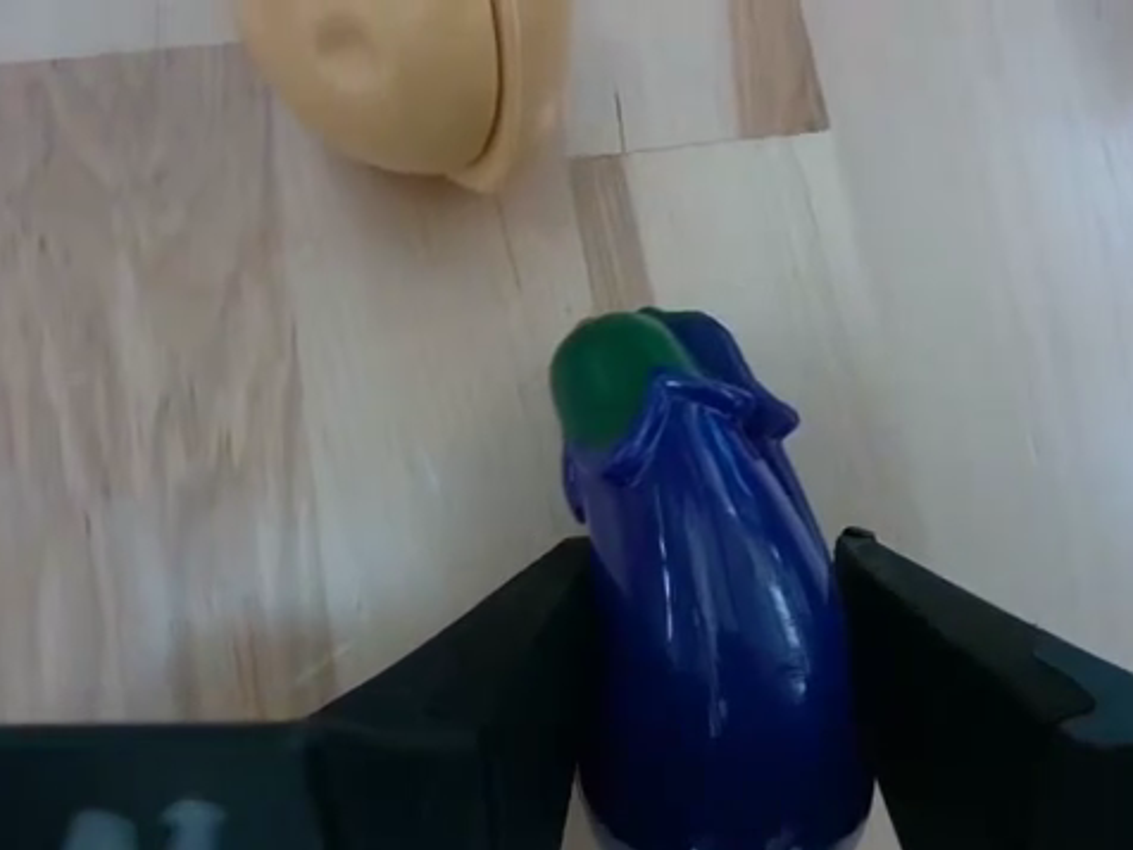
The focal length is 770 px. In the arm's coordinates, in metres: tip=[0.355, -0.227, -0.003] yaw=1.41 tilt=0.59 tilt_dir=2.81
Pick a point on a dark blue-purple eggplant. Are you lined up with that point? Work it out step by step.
Dark blue-purple eggplant: at (705, 605)
Where the gripper would land: (707, 571)
Error right in the picture: about -0.006 m
Error up in the picture: about -0.005 m
Picture right, in the arm's axes = (cos(yaw), sin(yaw)) = (cos(1.41), sin(1.41)) = (0.160, 0.987)
Picture up, in the arm's axes = (-sin(yaw), cos(yaw)) = (-0.987, 0.160)
Move = error right * picture right + error up * picture up = -0.006 * (0.160, 0.987) + (-0.005) * (-0.987, 0.160) = (0.004, -0.007) m
Target = tip + move = (0.355, -0.227) + (0.004, -0.007) = (0.359, -0.234) m
Length of the move = sqrt(0.004^2 + (-0.007)^2) = 0.008 m
Lined up (within 0.02 m)? 0.008 < 0.02, so yes
